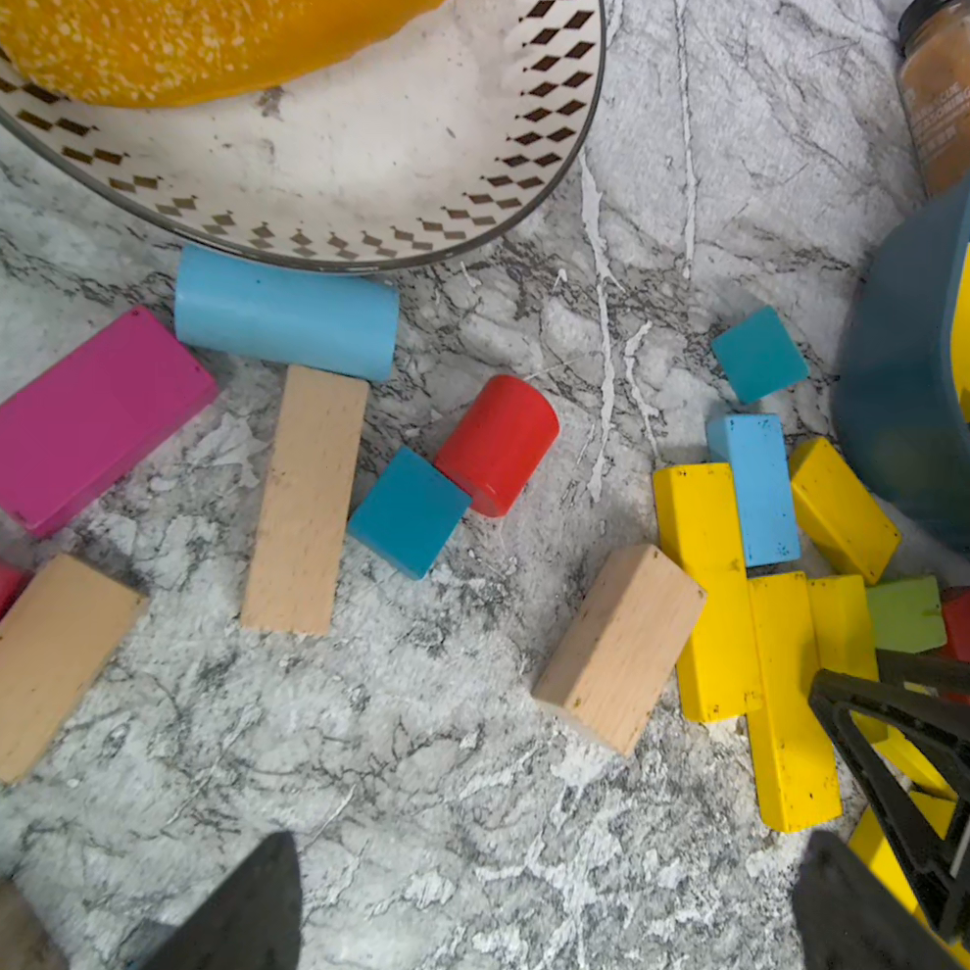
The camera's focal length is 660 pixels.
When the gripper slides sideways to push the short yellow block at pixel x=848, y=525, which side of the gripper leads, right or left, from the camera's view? Right.
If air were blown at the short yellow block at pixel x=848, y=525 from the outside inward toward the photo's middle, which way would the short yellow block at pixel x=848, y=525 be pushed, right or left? Left.
